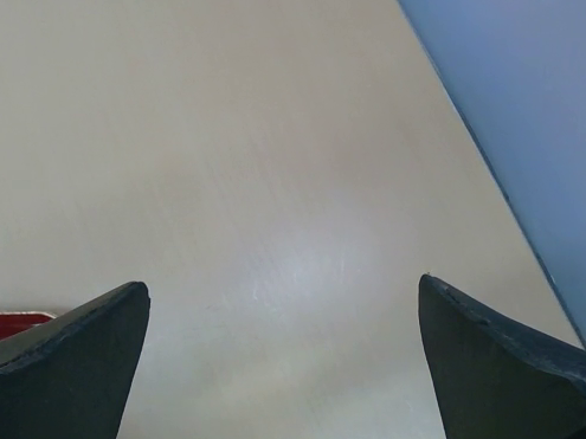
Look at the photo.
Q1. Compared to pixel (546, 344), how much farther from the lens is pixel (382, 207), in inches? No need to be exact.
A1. 10

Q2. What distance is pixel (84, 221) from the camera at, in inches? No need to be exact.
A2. 13

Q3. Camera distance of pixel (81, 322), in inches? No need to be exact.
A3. 4

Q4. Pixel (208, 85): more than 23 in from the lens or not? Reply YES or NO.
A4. NO.

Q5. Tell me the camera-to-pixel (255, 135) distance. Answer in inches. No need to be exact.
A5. 13

